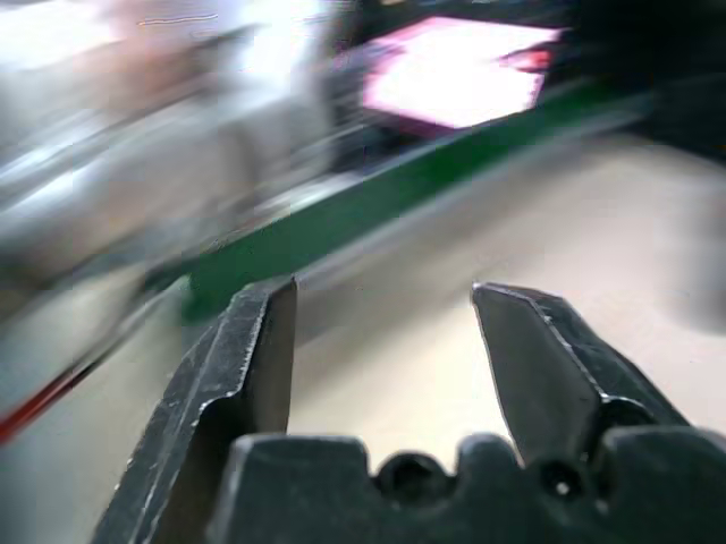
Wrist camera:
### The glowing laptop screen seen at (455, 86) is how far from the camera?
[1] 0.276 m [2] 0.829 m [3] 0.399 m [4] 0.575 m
2

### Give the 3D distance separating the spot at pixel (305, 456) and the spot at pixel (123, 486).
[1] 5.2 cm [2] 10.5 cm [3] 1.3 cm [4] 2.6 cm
4

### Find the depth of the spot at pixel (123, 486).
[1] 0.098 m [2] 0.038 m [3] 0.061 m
3

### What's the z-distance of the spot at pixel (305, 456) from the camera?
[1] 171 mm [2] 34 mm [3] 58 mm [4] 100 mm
3

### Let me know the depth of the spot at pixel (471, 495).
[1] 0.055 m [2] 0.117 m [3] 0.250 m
1

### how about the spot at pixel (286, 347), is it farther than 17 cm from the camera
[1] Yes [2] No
2

